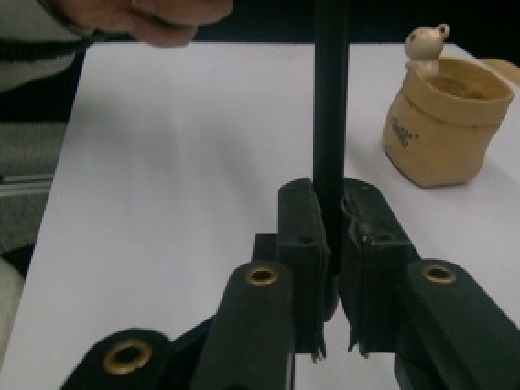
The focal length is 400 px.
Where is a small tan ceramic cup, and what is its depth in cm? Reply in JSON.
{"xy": [449, 107], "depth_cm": 26.3}
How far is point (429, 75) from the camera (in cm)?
28.7
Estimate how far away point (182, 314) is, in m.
0.202
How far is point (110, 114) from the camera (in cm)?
34.4
